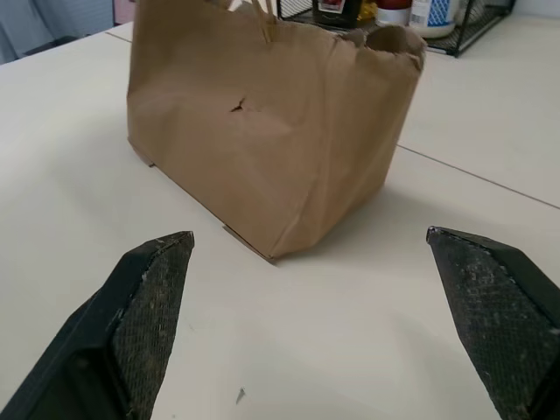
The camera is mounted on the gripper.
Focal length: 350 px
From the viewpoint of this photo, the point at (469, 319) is eighty millimetres away.
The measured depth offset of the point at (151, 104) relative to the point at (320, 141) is one hundred three millimetres.
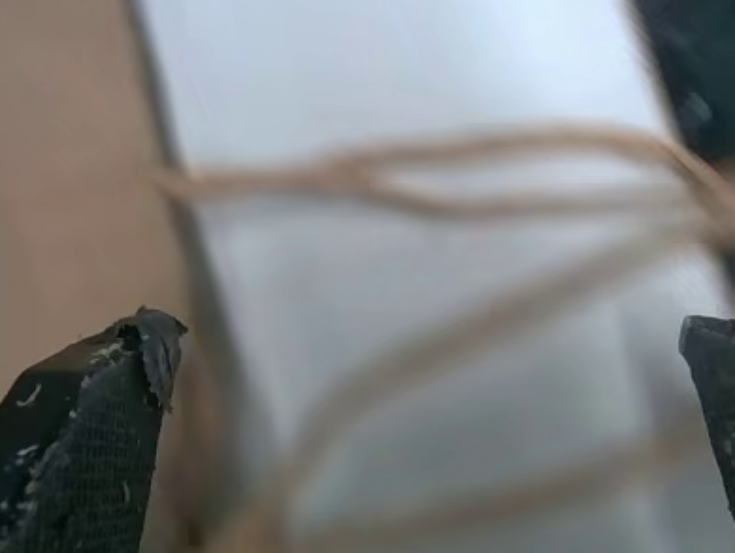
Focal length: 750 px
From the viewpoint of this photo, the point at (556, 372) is one hundred thirty-two millimetres away.
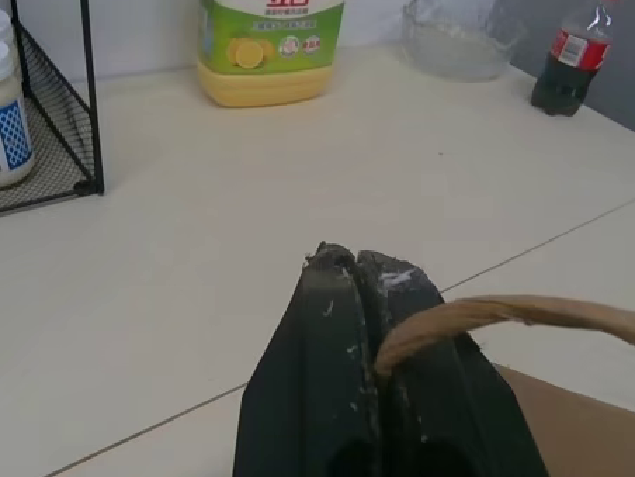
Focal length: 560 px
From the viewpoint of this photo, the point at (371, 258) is eighty-seven millimetres away.
